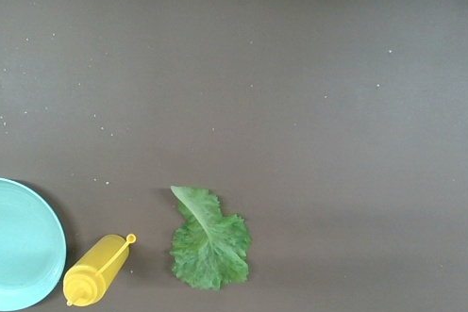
Prompt: If you removed whichever of the leaf or the yellow squeeze bottle at (87,281) is further right in the image, which would remain?
Response: The yellow squeeze bottle.

Prompt: Sweeping your eyes across from the right edge, would the yellow squeeze bottle at (87,281) be seen after or before the midpoint?
Response: After.

